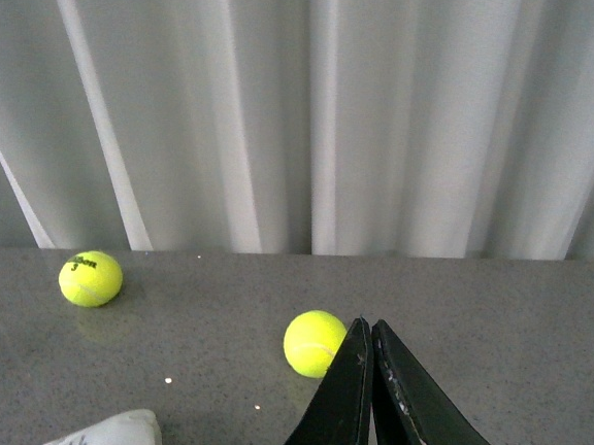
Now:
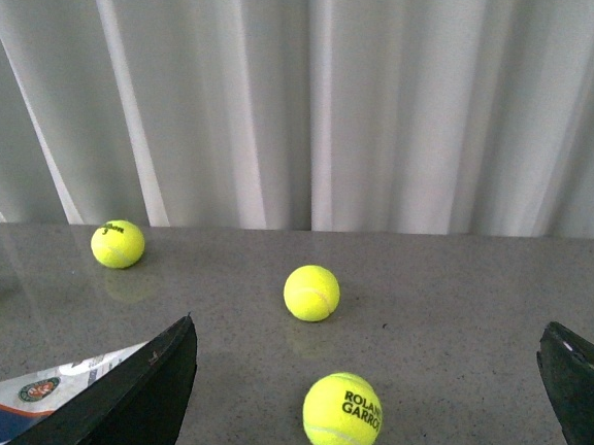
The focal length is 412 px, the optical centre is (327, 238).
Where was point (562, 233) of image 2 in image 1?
[589, 254]
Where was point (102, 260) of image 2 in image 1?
[72, 298]
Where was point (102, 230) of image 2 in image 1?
[71, 265]
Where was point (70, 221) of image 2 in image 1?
[39, 245]
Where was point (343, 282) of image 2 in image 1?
[351, 322]
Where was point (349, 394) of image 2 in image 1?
out of view
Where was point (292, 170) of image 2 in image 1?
[290, 188]
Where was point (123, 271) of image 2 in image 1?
[97, 310]
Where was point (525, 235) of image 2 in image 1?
[550, 258]
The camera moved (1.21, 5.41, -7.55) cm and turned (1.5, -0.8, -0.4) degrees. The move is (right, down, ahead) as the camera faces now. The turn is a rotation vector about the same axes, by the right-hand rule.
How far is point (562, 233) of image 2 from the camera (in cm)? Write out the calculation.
Match in image 1: (589, 254)
Lens distortion: small
Without the rotation = (589, 254) rotated by (-1.5, 0.8, 0.4) degrees = (597, 267)
Parallax in x = 597 - 562 = 35 px
Pixels from centre = 597 - 327 = 270 px
Depth = (focal length * move right - pixels from centre * move ahead) / parallax = (412 * 1.21 - 270 * (-7.55)) / 35 = (498.52 - (-2038.5)) / 35 = 2537.02 / 35 = 72.5 cm
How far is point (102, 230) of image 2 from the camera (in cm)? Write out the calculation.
Match in image 1: (71, 265)
Lens distortion: small
Without the rotation = (71, 265) rotated by (-1.5, 0.8, 0.4) degrees = (78, 274)
Parallax in y = 274 - 230 = 44 px
Pixels from centre = 274 - 238 = 36 px
Depth = (focal length * move down - pixels from centre * move ahead) / parallax = (412 * 5.41 - 36 * (-7.55)) / 44 = (2228.92 - (-271.8)) / 44 = 2500.72 / 44 = 56.8 cm
